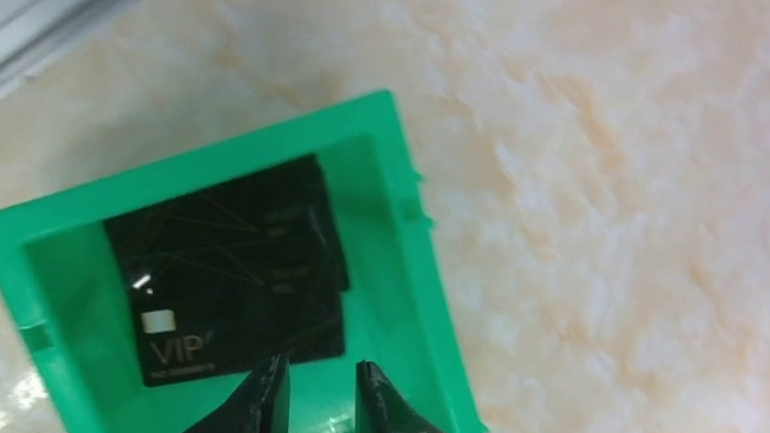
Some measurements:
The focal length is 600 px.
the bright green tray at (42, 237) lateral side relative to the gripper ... left
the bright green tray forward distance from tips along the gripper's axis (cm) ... 3.2
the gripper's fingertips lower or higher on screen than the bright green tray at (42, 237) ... lower
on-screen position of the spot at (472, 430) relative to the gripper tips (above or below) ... below
